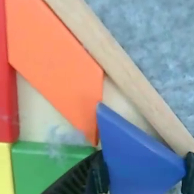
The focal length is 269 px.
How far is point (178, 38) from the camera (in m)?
0.108
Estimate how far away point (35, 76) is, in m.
0.104
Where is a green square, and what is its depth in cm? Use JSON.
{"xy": [42, 169], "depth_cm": 12.2}
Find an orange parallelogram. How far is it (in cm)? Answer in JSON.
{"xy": [51, 62], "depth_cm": 10.2}
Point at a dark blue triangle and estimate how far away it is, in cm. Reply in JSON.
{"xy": [136, 166], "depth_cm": 10.8}
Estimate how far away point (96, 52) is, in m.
0.101
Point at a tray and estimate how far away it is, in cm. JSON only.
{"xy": [136, 94], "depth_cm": 10.9}
